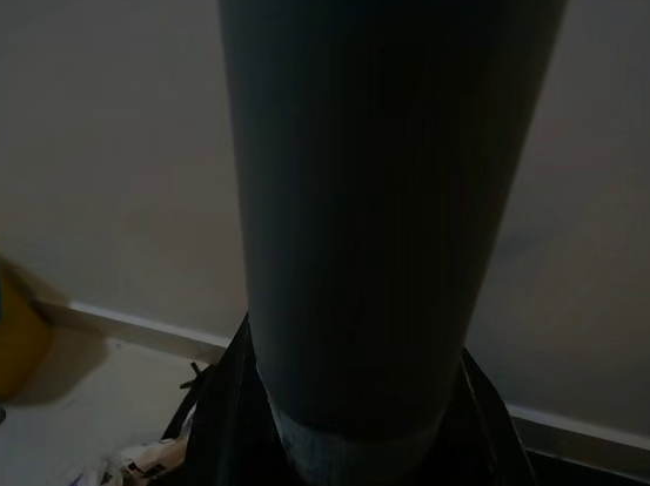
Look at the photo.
> What depth would a depth sensor at the camera report for the dark broom pole at (x=386, y=204), in metres? A rough figure will do.
0.05 metres
> What's the distance to the surface at (x=419, y=7) from the camera position, in metres? A rough figure will do.
0.04 metres
> What distance separates the dark broom pole at (x=386, y=204) from the surface at (x=4, y=377), in metres? A rough figure will do.
1.08 metres
> Check which of the surface at (x=139, y=409) and the surface at (x=335, y=154) is farther from the camera.
the surface at (x=139, y=409)
> Give me the range from the camera to the surface at (x=134, y=395). Answer in metres. A rough figure will do.
0.86 metres
> Estimate the camera's range to the surface at (x=89, y=450). Answer in metres. A rough figure will do.
0.80 metres
> The surface at (x=89, y=450) to the surface at (x=139, y=409), how far, in metres? A rough figure will do.
0.10 metres
> How far is the surface at (x=4, y=377) from me, looking through this camera, in metres? A rough figure will do.
0.88 metres
